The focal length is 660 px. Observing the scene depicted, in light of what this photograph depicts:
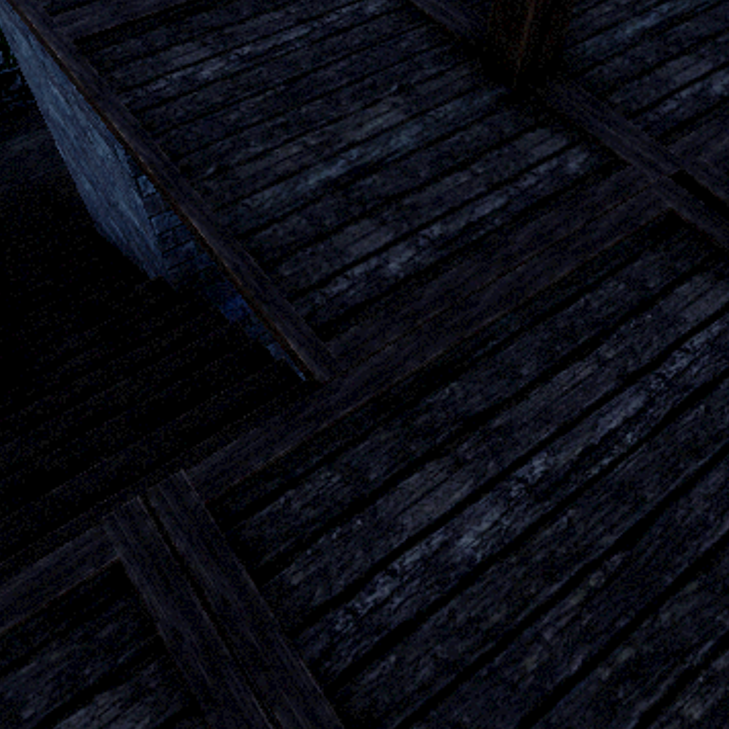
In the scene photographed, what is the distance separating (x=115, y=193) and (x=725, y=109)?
174 inches

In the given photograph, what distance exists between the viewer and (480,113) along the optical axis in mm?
3713

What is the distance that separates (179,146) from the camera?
139 inches

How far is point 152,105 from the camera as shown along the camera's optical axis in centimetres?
373

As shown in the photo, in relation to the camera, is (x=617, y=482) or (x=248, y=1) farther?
(x=248, y=1)

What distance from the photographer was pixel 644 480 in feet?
8.35

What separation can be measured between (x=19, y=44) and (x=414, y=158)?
4.10m

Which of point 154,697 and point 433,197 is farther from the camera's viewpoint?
point 433,197

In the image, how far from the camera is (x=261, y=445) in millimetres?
2576

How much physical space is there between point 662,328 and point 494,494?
1.15 meters

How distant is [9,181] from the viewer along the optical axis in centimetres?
1327

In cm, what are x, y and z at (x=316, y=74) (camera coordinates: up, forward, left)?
(172, 388, 28)

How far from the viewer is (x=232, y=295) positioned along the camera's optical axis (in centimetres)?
546

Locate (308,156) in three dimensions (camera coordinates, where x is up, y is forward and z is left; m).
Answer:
(1.11, 3.50, 0.30)

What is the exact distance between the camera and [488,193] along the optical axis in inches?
133

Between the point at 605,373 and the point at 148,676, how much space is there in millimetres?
2106

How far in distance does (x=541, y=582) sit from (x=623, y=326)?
4.09ft

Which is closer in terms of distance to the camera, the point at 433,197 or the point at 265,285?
the point at 265,285

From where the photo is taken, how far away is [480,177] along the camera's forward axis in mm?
3439

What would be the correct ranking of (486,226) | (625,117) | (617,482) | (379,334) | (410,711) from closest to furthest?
(410,711)
(617,482)
(379,334)
(486,226)
(625,117)

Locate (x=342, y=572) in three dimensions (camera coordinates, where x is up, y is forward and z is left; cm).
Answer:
(-74, 235, 7)

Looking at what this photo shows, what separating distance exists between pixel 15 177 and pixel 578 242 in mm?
13366

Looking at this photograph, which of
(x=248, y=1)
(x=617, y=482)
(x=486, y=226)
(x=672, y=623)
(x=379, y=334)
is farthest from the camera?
(x=248, y=1)
